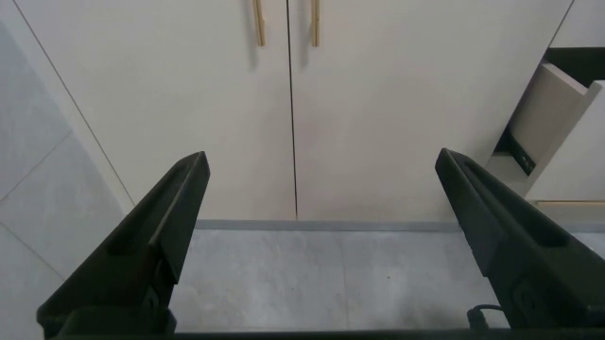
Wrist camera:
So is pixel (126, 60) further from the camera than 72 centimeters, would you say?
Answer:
no
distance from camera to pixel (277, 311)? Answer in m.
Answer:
0.705 meters
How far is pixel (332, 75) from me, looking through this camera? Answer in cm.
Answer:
49.8 centimeters
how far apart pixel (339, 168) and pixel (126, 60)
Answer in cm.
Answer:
42.7 centimeters
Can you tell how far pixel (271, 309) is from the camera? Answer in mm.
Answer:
706 millimeters
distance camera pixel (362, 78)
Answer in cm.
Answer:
50.3 centimeters
